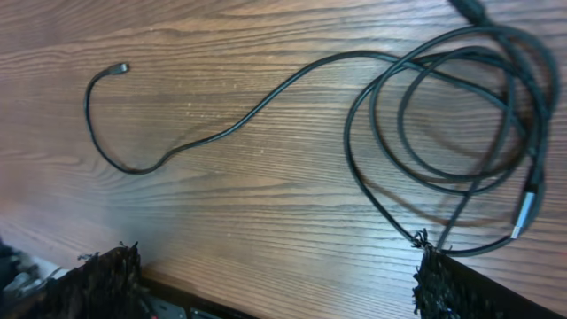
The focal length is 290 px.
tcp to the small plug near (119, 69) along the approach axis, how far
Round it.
28 centimeters

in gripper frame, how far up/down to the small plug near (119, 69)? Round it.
up: 3 centimeters

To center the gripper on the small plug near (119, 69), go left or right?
left

